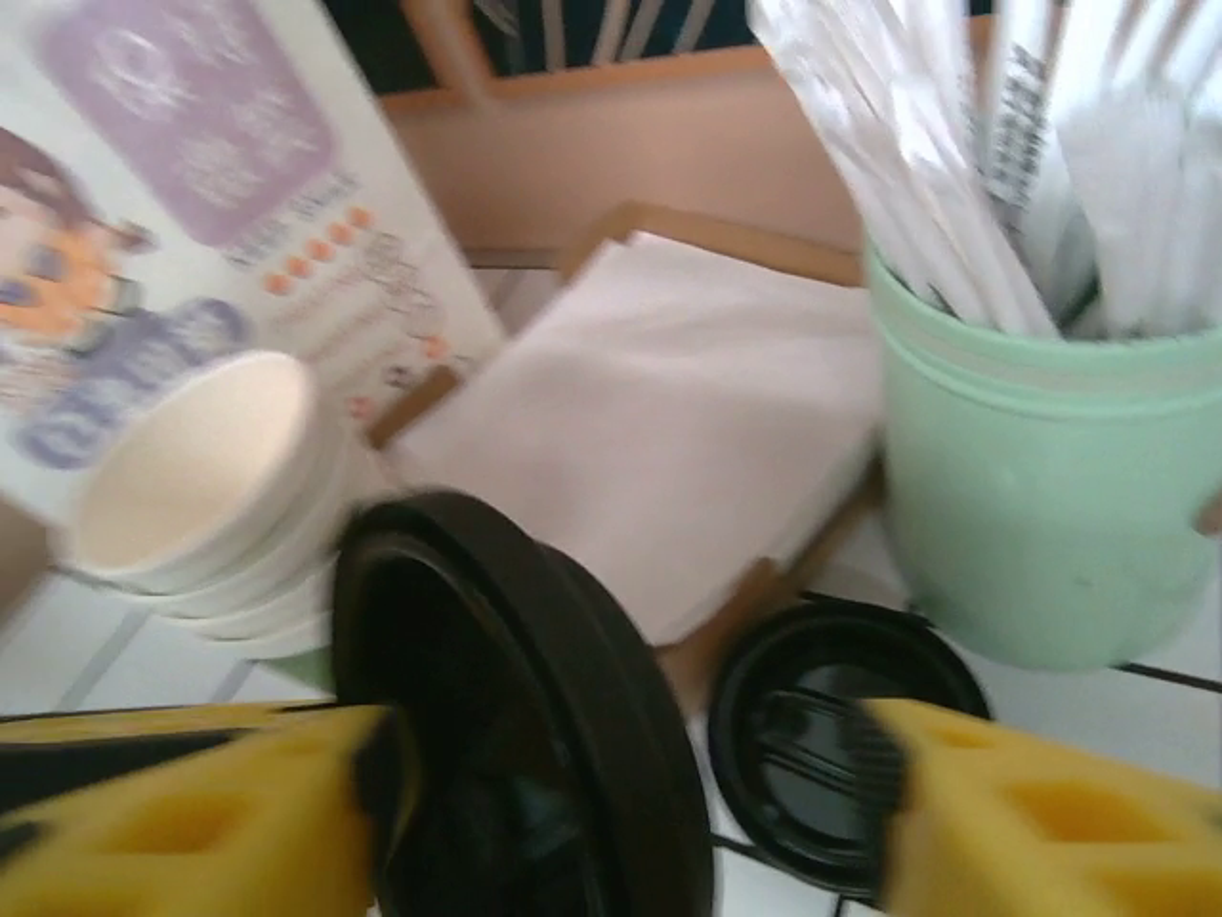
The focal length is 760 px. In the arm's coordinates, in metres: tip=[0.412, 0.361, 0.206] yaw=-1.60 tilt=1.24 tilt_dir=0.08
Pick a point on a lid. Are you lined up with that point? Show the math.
Lid: at (791, 682)
Spot straight below the gripper: (627, 745)
Error right in the image ≈ 0.011 m
Error up in the image ≈ 0.085 m
Image right, in the arm's axes = (cos(yaw), sin(yaw)) = (cos(-1.60), sin(-1.60)) = (-0.029, -1.000)
Image up, in the arm's axes = (-sin(yaw), cos(yaw)) = (1.000, -0.029)
Move = error right × image right + error up × image up = 0.011 × (-0.029, -1.000) + 0.085 × (1.000, -0.029) = (0.085, -0.013) m
Target = tip + move = (0.412, 0.361) + (0.085, -0.013) = (0.497, 0.348) m
Length of the move = √(0.085² + (-0.013)²) = 0.086 m
Lined up (within 0.02 m)? 0.086 ≥ 0.02, so no
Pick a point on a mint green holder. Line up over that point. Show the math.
Mint green holder: at (1054, 467)
Spot straight below the gripper: (627, 745)
Error right in the image ≈ 0.091 m
Error up in the image ≈ 0.091 m
Image right, in the arm's axes = (cos(yaw), sin(yaw)) = (cos(-1.60), sin(-1.60)) = (-0.029, -1.000)
Image up, in the arm's axes = (-sin(yaw), cos(yaw)) = (1.000, -0.029)
Move = error right × image right + error up × image up = 0.091 × (-0.029, -1.000) + 0.091 × (1.000, -0.029) = (0.088, -0.094) m
Target = tip + move = (0.412, 0.361) + (0.088, -0.094) = (0.500, 0.267) m
Length of the move = √(0.088² + (-0.094)²) = 0.129 m
Already lined up (within 0.02 m)? 0.129 ≥ 0.02, so no
